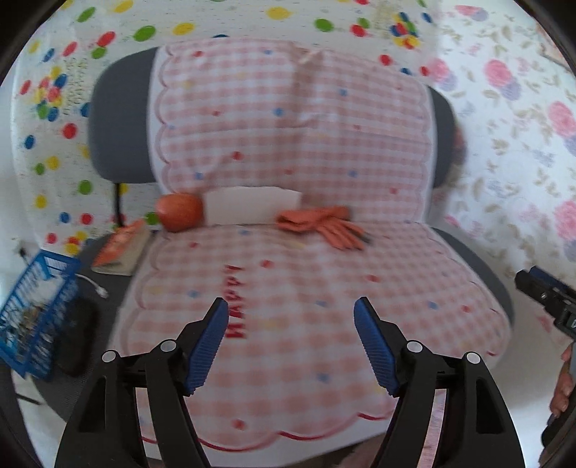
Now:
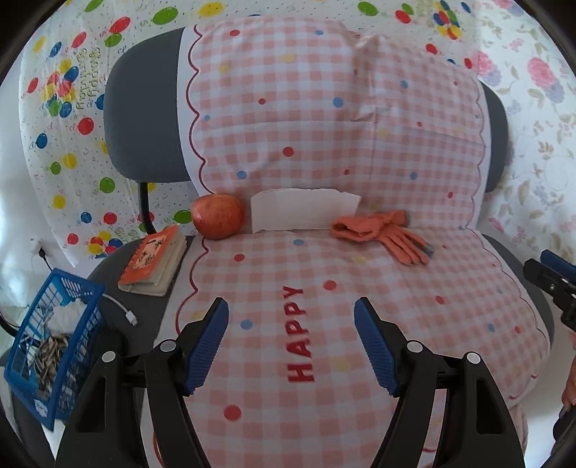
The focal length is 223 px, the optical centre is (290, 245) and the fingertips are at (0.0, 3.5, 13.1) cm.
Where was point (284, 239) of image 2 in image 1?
[232, 230]
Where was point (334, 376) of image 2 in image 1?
[271, 340]
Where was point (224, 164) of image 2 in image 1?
[185, 167]
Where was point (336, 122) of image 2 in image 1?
[278, 129]
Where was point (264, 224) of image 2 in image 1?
[217, 218]
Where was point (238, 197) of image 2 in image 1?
[196, 195]
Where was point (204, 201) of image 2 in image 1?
[167, 198]
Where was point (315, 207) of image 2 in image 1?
[260, 202]
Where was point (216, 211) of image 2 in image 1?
[177, 207]
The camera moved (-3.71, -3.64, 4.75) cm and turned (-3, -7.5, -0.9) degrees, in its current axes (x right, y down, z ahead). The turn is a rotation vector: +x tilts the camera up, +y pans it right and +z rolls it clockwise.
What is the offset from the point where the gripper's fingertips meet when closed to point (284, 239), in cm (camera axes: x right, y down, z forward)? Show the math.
In image 1: (232, 230)
Lens distortion: small
Corrected for the turn = (232, 230) rotated by (3, 7.5, 0.9) degrees = (262, 218)
Parallax in x = 262 − 284 = -22 px
Pixels from centre = 262 − 290 = -28 px
Depth = (focal length × move right − pixels from centre × move ahead) ÷ parallax = (223 × (-3.71) − (-28) × 4.75) ÷ (-22) = (-827.33 − (-133)) ÷ (-22) = -694.33 ÷ (-22) = 31.6 cm
Right of the camera = (x − centre x) × depth ÷ focal length = (284 − 290) × 31.6 ÷ 223 = -0.9 cm
Down from the camera = (y − centre y) × depth ÷ focal length = (239 − 245) × 31.6 ÷ 223 = -0.9 cm
Offset = (right, down, depth) − fingertips = (-0.9, -0.9, 31.6) − (0.0, 3.5, 13.1) = (-0.9, -4.4, 18.5) cm
Between the fingers? no
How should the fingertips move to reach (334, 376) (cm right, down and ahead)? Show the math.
In image 1: (271, 340)
Lens distortion: too large to triangulate
Estimated depth ≈ 16.7 cm
Right of the camera ≈ 3.9 cm
Down from the camera ≈ 11.4 cm
Offset = (right, down, depth) − fingertips = (3.9, 11.4, 16.7) − (0.0, 3.5, 13.1) = (3.9, 7.9, 3.6) cm
Between the fingers? no
